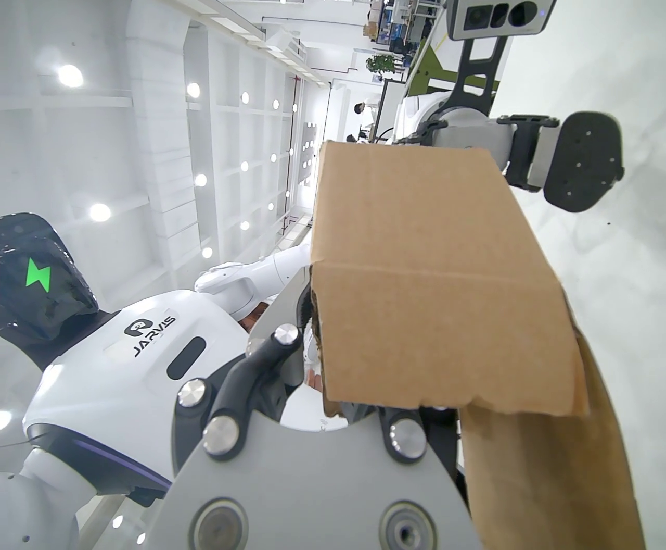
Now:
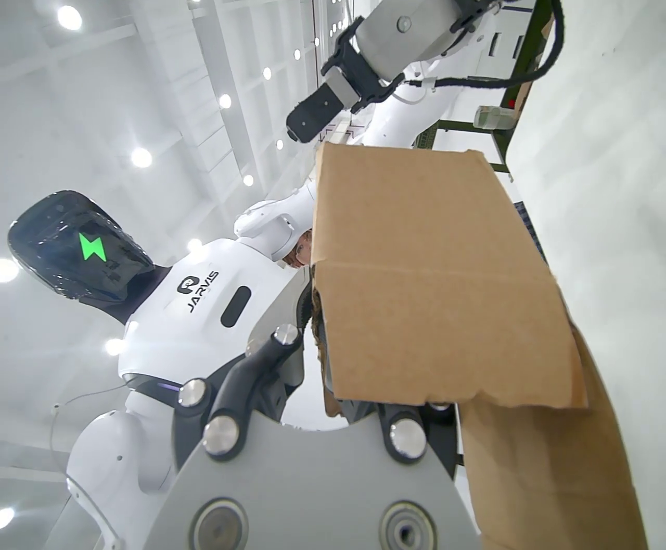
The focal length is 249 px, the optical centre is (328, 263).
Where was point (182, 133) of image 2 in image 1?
[150, 198]
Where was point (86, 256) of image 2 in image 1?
[28, 282]
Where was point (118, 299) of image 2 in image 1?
[46, 337]
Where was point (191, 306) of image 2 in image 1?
[137, 350]
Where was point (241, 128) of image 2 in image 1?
[210, 205]
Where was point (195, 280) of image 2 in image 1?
[148, 323]
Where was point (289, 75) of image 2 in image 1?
[264, 171]
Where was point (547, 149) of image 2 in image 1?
hidden
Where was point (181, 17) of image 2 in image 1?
[177, 105]
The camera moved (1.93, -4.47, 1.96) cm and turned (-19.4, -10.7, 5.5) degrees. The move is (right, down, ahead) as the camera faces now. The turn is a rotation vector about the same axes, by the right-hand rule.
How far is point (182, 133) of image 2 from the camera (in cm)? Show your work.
In image 1: (150, 198)
Lens distortion: too large to triangulate
Depth ≈ 390.3 cm
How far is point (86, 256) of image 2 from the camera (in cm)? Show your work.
In image 1: (28, 282)
Lens distortion: too large to triangulate
Depth ≈ 40.0 cm
